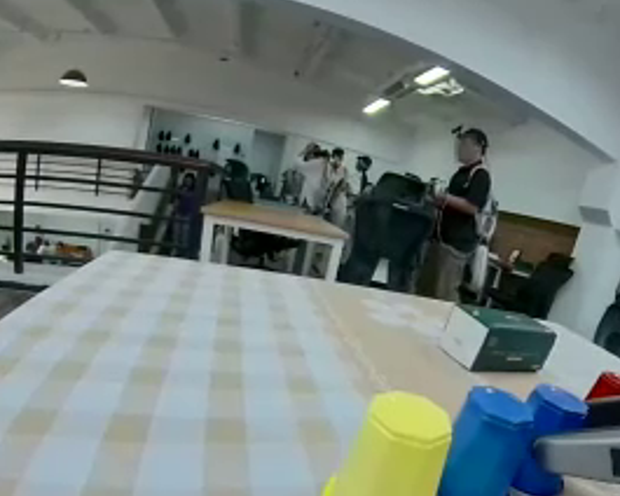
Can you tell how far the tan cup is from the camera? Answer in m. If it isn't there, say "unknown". unknown
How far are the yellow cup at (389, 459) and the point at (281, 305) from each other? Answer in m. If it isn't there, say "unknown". 0.41
